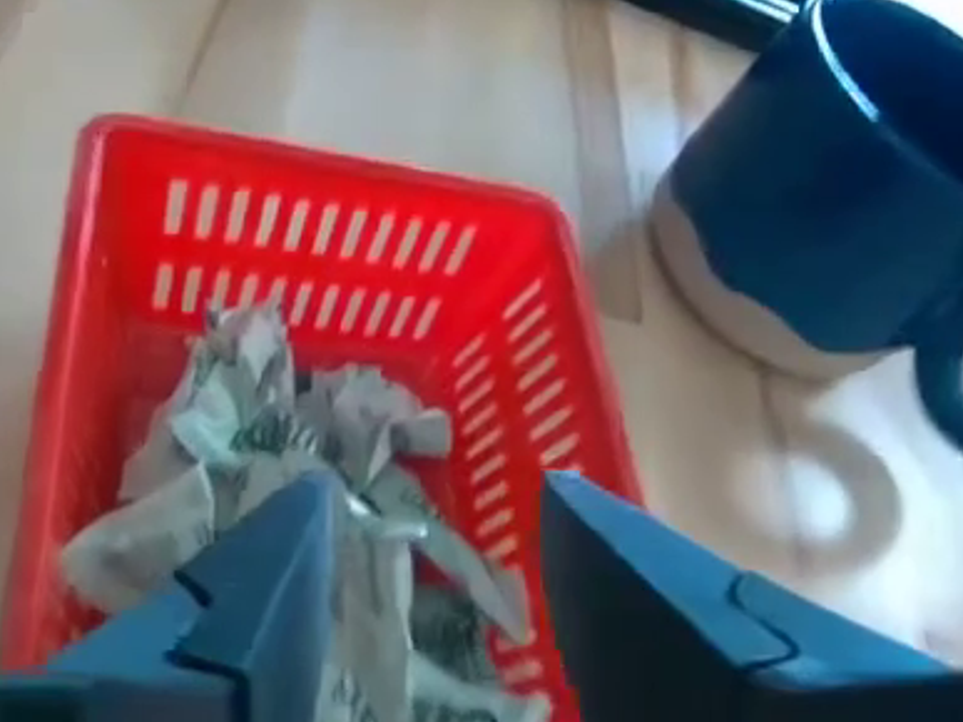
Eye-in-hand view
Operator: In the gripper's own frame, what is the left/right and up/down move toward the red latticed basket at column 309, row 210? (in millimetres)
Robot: Move the gripper 26 millimetres left and 25 millimetres up.
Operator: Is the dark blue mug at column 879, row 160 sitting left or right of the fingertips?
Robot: The dark blue mug at column 879, row 160? right.
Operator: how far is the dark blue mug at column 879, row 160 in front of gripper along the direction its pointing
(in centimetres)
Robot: Roughly 12.9 centimetres ahead of the tips.
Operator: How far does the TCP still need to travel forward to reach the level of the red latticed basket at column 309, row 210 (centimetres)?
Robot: 9.6 centimetres along the approach axis.
